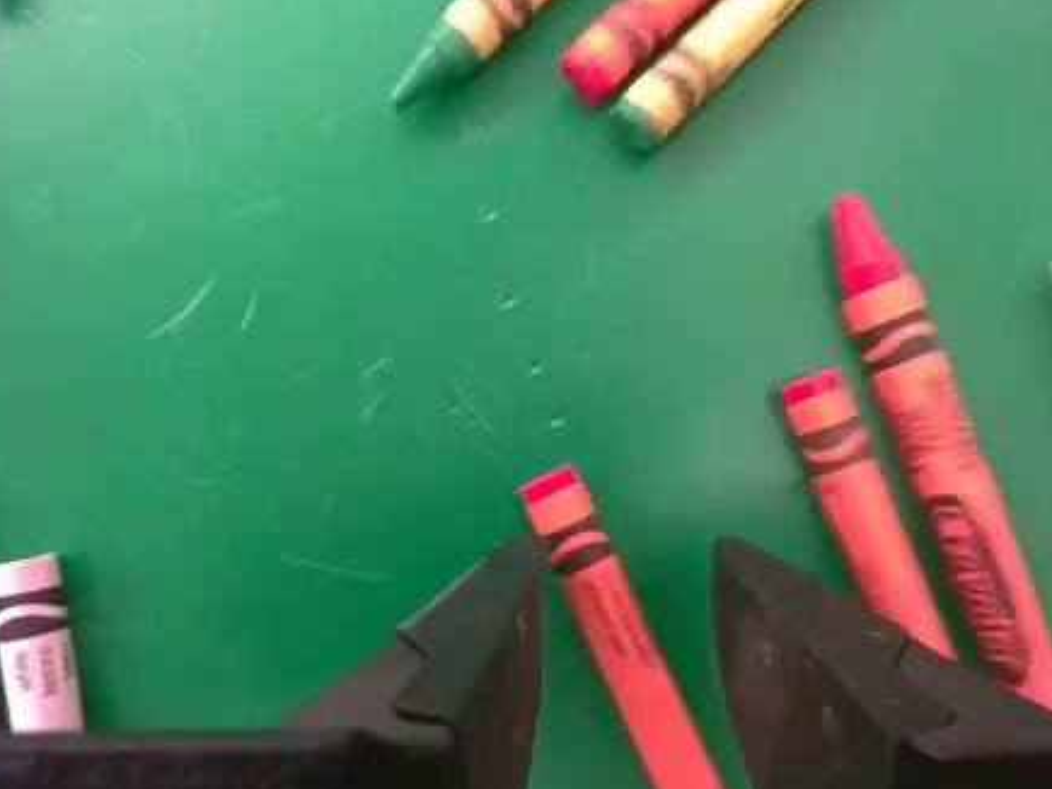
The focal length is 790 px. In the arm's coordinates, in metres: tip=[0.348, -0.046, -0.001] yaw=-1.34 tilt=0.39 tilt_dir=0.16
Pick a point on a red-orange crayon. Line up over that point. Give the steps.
Red-orange crayon: pixel (622, 657)
Spot straight below the gripper: (627, 566)
Gap right in the picture ≈ -0.001 m
Gap up in the picture ≈ -0.012 m
Picture right, in the arm's axes = (cos(yaw), sin(yaw)) = (cos(-1.34), sin(-1.34)) = (0.229, -0.973)
Picture up, in the arm's axes = (-sin(yaw), cos(yaw)) = (0.973, 0.229)
Move = gap right × picture right + gap up × picture up = -0.001 × (0.229, -0.973) + (-0.012) × (0.973, 0.229) = (-0.012, -0.002) m
New position = tip + move = (0.348, -0.046) + (-0.012, -0.002) = (0.336, -0.048) m
Length of the move = √((-0.012)² + (-0.002)²) = 0.012 m
Already lined up (within 0.02 m)? 0.012 < 0.02, so yes
